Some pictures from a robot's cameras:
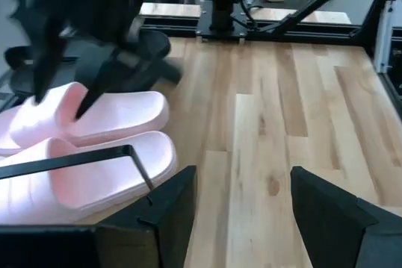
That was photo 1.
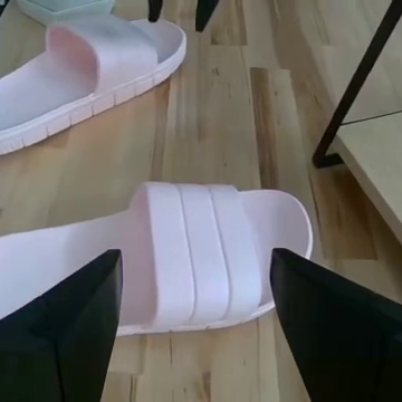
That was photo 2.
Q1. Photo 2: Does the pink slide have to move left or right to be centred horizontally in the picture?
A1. Right.

